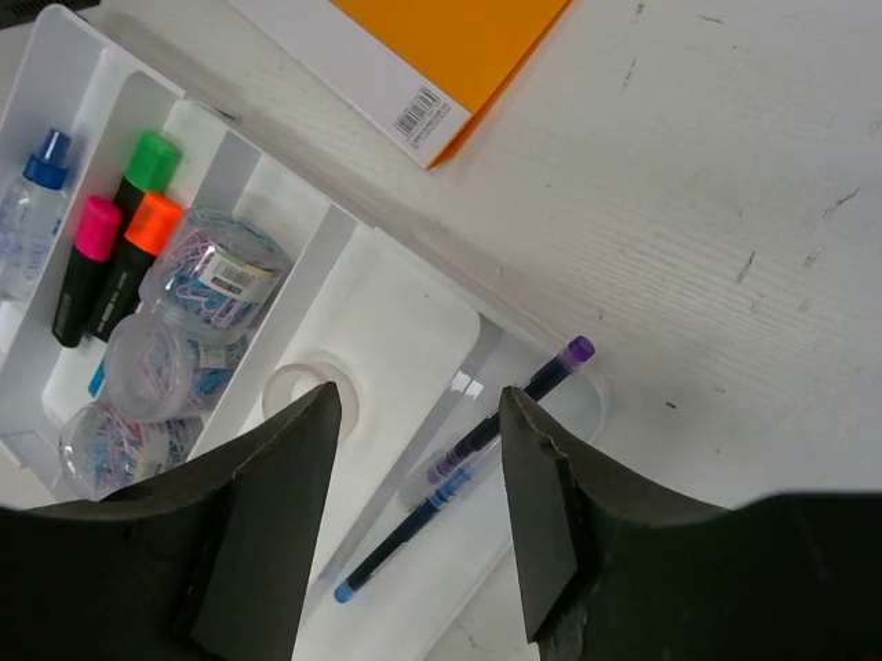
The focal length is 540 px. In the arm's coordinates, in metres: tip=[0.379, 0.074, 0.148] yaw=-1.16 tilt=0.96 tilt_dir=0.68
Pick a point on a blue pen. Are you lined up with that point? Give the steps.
Blue pen: pixel (470, 474)
Going straight down, the gripper lands at: (519, 377)
Gap right in the image ~ -0.026 m
Gap up in the image ~ -0.051 m
Image right, in the arm's axes = (cos(yaw), sin(yaw)) = (cos(-1.16), sin(-1.16)) = (0.399, -0.917)
Image up, in the arm's axes = (-sin(yaw), cos(yaw)) = (0.917, 0.399)
Move = gap right * image right + gap up * image up = -0.026 * (0.399, -0.917) + (-0.051) * (0.917, 0.399) = (-0.057, 0.003) m
New position = tip + move = (0.379, 0.074) + (-0.057, 0.003) = (0.322, 0.077) m
Length of the move = sqrt((-0.057)**2 + 0.003**2) = 0.057 m
Lined up (within 0.02 m)? 0.057 >= 0.02, so no
